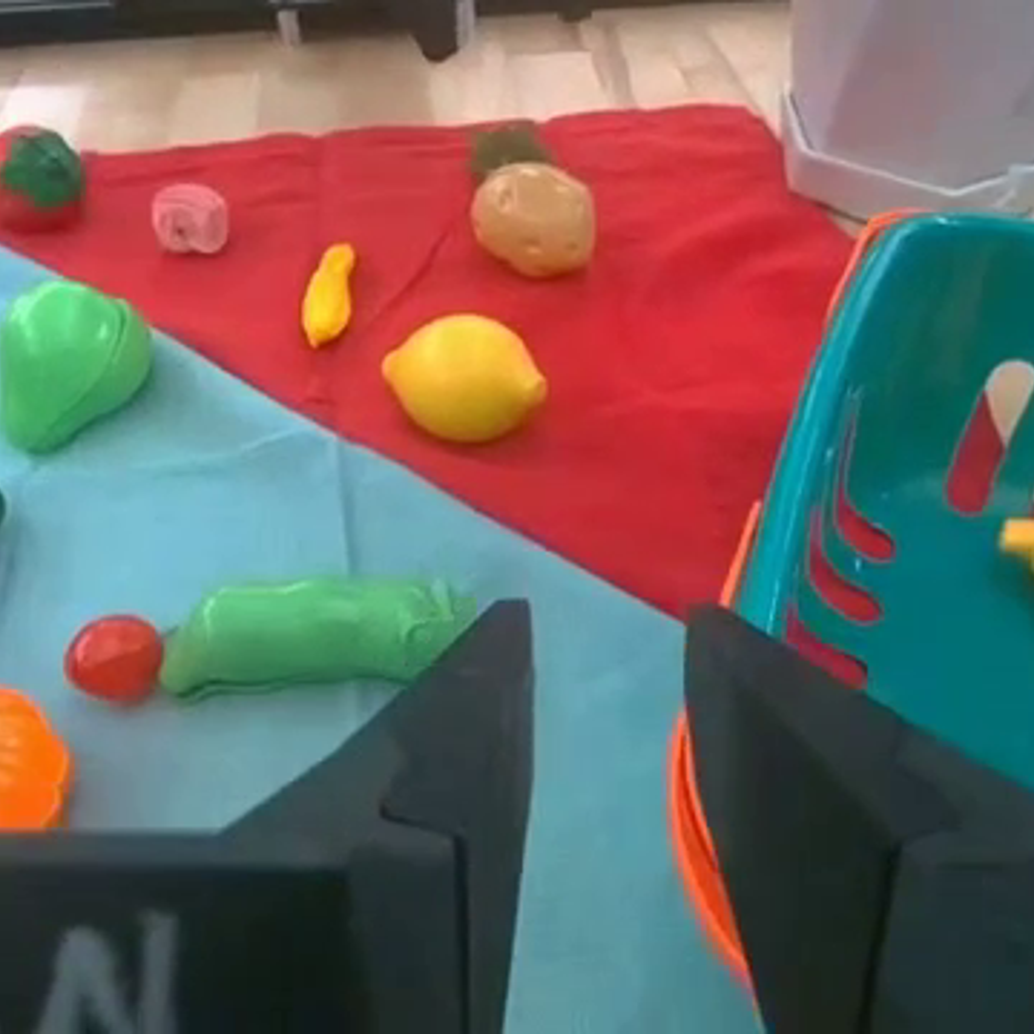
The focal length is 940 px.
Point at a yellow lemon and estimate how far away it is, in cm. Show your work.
Pixel: (460, 374)
Edges: (408, 415), (524, 342)
Apparent size = sqrt((524 - 408)^2 + (415 - 342)^2) = 137 px
True size: about 4.8 cm
Distance = focal length * true size / apparent size = 940 * 4.8 / 137 = 32.9 cm
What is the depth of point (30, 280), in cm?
39.3
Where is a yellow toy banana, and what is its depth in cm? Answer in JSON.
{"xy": [328, 288], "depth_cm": 37.8}
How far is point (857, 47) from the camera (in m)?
0.376
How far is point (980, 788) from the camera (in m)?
0.067
